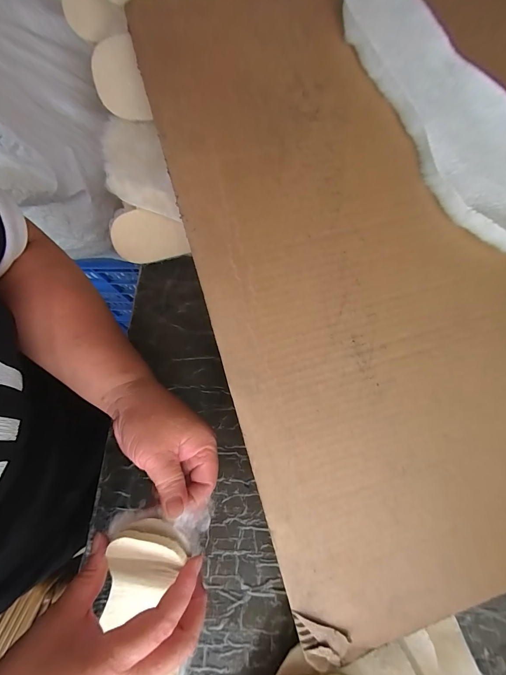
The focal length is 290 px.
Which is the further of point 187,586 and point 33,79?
point 33,79

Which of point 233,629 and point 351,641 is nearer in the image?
point 351,641

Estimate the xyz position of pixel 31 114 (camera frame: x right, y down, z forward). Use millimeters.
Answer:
(-322, -329, 467)

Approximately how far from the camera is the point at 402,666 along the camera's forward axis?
9.08 inches

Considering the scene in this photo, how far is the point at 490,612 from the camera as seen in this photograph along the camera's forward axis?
260 millimetres

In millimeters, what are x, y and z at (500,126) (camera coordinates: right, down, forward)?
(229, -193, 249)

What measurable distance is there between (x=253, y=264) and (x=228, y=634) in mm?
357

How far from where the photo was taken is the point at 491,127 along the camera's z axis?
0.822 feet

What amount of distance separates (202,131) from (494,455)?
0.395 m

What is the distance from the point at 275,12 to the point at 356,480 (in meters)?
0.433

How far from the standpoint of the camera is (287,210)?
26.0cm

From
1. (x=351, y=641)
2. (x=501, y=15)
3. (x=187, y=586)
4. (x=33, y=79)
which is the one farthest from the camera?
(x=33, y=79)

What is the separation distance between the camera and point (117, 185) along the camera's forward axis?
0.377 m

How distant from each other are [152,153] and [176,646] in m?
0.444

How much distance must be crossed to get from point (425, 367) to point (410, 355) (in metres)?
0.018

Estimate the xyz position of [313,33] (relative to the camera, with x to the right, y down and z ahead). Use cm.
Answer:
(6.1, -28.9, 27.8)

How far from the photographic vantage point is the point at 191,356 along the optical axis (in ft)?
1.279

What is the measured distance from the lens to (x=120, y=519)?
0.793 feet

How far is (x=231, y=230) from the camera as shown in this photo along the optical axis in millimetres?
259

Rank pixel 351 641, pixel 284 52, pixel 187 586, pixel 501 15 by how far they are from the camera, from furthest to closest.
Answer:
pixel 501 15, pixel 284 52, pixel 351 641, pixel 187 586

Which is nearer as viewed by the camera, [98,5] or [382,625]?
[382,625]

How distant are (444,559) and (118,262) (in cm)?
75.6

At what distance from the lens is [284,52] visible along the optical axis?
0.867 feet
